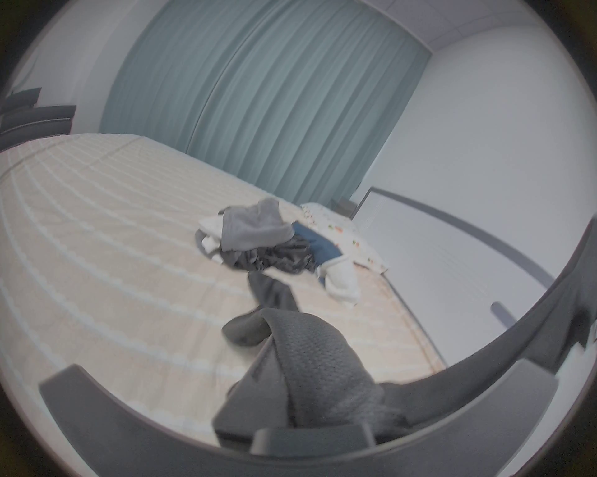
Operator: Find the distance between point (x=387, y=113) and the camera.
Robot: 124.6 centimeters.
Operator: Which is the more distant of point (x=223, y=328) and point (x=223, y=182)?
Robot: Point (x=223, y=182).
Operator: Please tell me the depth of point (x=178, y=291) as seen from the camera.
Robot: 22.4 centimeters.
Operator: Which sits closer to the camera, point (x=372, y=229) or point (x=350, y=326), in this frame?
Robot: Point (x=350, y=326).
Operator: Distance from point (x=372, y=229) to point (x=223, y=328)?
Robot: 104.6 centimeters.
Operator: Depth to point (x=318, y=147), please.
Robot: 138.8 centimeters.
